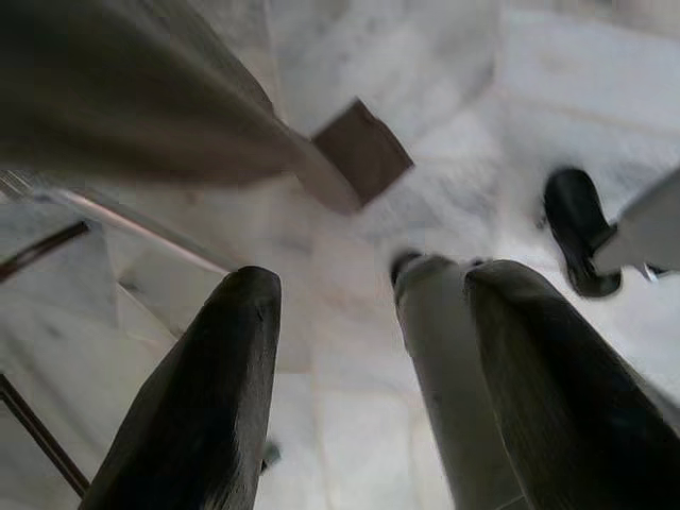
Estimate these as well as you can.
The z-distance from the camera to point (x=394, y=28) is 60.7 cm.
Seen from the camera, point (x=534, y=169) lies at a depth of 61.3 cm.
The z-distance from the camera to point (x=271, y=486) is 71.2 cm.
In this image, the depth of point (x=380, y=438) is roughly 68.5 cm.
